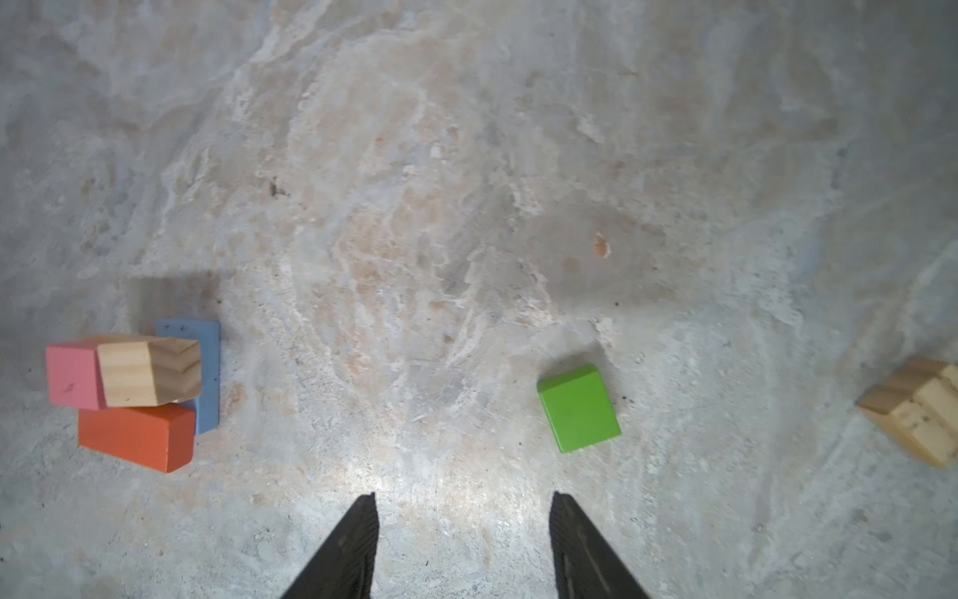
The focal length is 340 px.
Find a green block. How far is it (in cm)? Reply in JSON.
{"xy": [574, 396], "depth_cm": 15.7}
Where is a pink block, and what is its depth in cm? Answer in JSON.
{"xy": [75, 379], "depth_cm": 16.7}
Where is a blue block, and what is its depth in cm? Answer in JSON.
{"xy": [201, 331], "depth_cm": 19.0}
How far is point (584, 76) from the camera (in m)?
0.16
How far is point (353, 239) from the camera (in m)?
0.18
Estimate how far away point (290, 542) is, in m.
0.21
